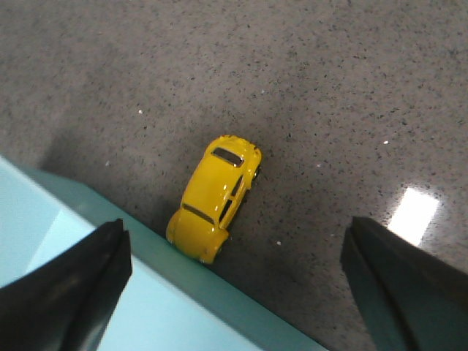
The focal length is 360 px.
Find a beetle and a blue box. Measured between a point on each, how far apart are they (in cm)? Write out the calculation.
Beetle: pixel (216, 194), depth ≈ 27.4 cm
Blue box: pixel (161, 311), depth ≈ 30.4 cm
Gap across the image ≈ 11.1 cm
Depth gap = 30.4 - 27.4 = 3.0 cm
Straight-line distance = sqrt(gap across the image^2 + depth gap^2) = sqrt(11.1^2 + 3.0^2) = 11.5 cm
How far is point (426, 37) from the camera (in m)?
0.299
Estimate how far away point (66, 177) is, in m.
0.351
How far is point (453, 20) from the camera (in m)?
0.297
